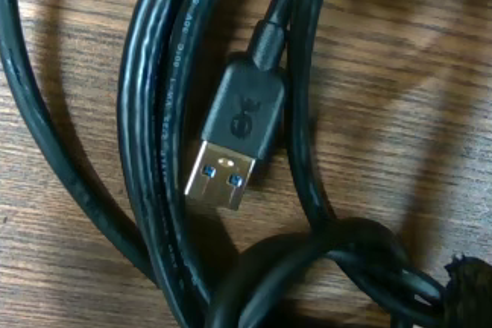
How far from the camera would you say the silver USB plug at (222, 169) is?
About 10.4 centimeters
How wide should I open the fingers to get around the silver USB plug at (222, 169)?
About 1.2 centimeters
